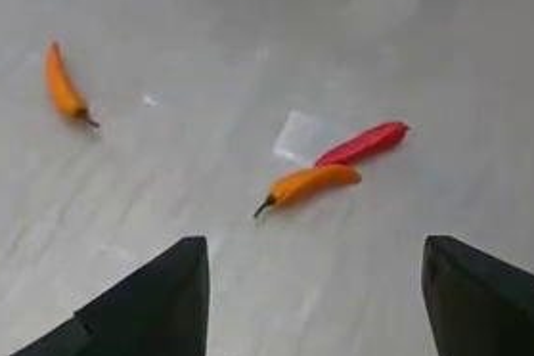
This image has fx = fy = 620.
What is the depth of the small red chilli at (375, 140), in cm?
35.4
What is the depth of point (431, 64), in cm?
38.5
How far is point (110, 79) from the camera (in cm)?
36.4
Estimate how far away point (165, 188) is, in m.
0.333
